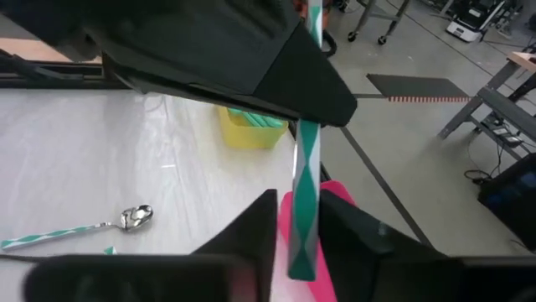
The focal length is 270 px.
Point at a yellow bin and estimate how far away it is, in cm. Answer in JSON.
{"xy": [244, 137], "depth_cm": 54.6}
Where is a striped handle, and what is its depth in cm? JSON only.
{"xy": [30, 239], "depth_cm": 35.2}
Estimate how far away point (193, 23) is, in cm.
7.1
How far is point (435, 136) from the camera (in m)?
2.545
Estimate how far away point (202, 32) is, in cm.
7.2
